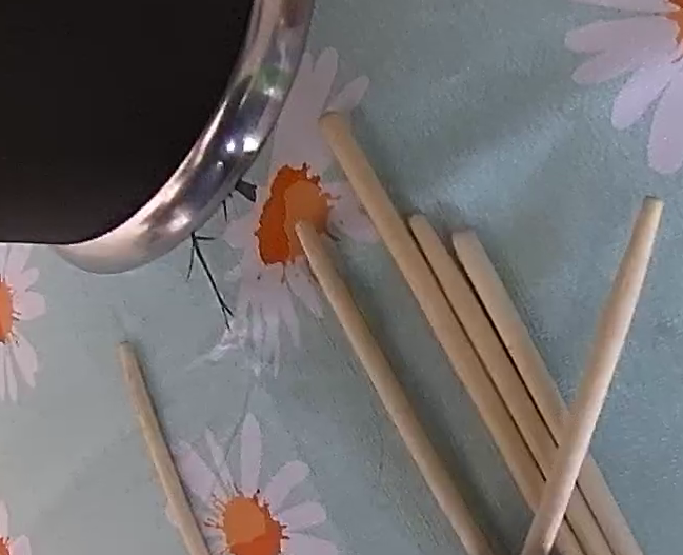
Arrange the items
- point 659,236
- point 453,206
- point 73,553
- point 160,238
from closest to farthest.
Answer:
point 659,236 → point 453,206 → point 160,238 → point 73,553

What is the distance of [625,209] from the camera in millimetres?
108

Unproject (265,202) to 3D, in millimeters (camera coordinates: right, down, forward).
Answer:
(-18, -18, 149)

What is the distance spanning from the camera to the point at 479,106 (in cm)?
12.3

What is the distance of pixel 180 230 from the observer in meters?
0.161

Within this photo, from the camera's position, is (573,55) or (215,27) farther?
(215,27)

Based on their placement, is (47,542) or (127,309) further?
(47,542)

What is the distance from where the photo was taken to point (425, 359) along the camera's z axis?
4.96 inches

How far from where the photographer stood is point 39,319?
19.9 centimetres

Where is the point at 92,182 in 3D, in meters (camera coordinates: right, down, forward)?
(-0.057, -0.024, 0.139)

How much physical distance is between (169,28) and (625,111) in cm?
9.1

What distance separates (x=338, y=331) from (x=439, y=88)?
0.178 feet

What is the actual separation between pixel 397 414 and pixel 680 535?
0.061m

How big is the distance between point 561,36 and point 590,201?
0.034 meters

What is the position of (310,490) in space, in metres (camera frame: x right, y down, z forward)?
(-0.008, 0.047, 0.140)

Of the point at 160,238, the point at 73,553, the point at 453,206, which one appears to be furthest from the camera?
the point at 73,553

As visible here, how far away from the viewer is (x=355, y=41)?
5.49 inches

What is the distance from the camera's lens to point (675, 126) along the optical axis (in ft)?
0.340

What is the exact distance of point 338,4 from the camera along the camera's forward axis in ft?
0.470

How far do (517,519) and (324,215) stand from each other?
75mm

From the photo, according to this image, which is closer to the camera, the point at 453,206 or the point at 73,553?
the point at 453,206

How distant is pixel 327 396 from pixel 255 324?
0.025 meters

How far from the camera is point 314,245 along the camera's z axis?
14.1 cm
